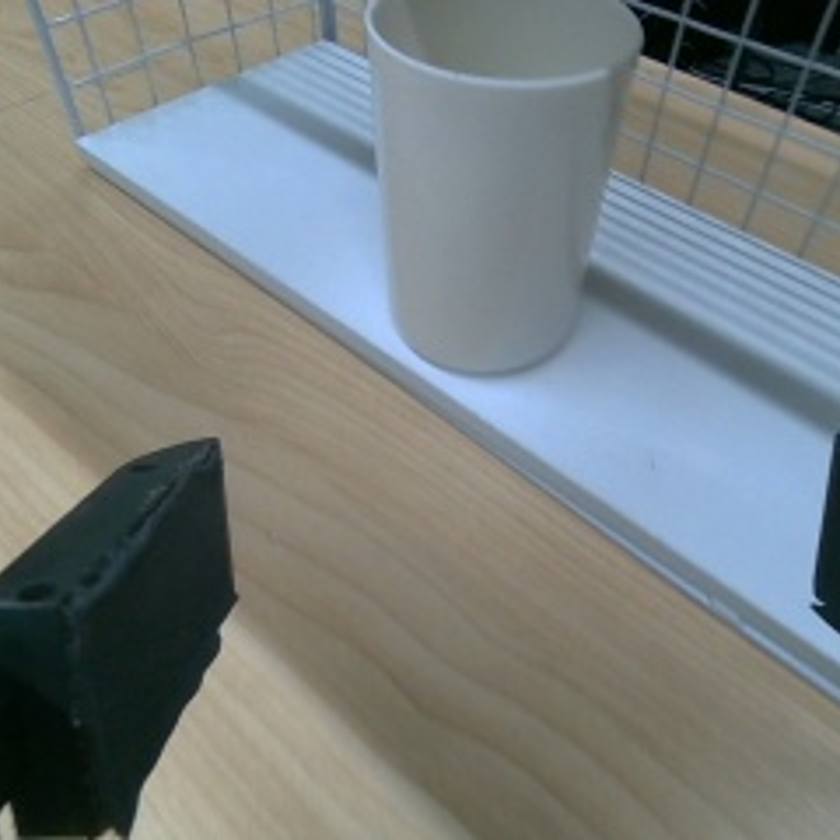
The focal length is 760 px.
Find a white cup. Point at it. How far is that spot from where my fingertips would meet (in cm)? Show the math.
Where the fingertips would meet: at (520, 464), depth ≈ 11.2 cm
White cup: at (519, 54), depth ≈ 23.0 cm
Ahead = object depth − fingertip depth = 23.0 − 11.2 = 11.8 cm
Right of the fingertips ≈ 0.9 cm
Down from the fingertips ≈ -11.7 cm
Straight-line distance = √(ahead² + right² + down²) = √(11.8² + 0.9² + (-11.7)²) = 16.6 cm
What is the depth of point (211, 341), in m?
0.284
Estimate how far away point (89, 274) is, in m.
0.306
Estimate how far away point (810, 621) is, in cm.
20.2
